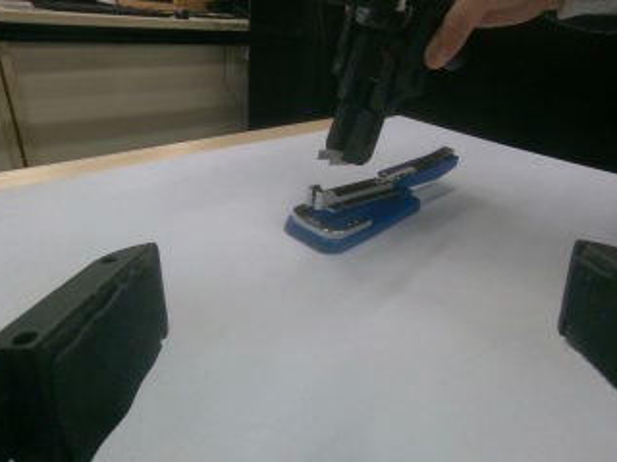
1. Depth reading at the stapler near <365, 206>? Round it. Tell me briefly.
Somewhere near 14 in.
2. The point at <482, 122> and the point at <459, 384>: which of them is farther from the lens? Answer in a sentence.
The point at <482, 122> is farther.
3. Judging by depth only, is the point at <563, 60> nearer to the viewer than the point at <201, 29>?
Yes
